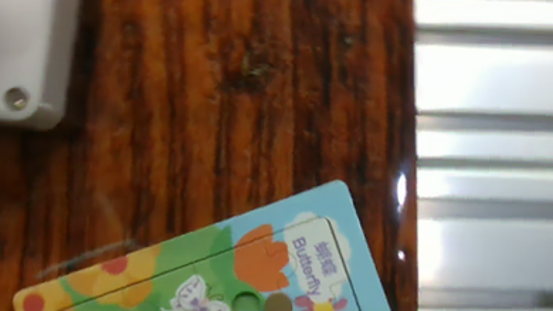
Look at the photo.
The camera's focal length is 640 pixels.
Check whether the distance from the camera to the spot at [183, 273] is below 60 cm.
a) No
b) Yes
b) Yes
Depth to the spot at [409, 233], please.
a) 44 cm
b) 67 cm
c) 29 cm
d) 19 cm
c) 29 cm
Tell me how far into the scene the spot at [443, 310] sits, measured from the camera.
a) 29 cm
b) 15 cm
a) 29 cm
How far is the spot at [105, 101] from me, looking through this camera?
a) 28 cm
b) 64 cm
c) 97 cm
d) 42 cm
a) 28 cm
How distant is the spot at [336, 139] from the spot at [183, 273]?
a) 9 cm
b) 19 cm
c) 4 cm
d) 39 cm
a) 9 cm
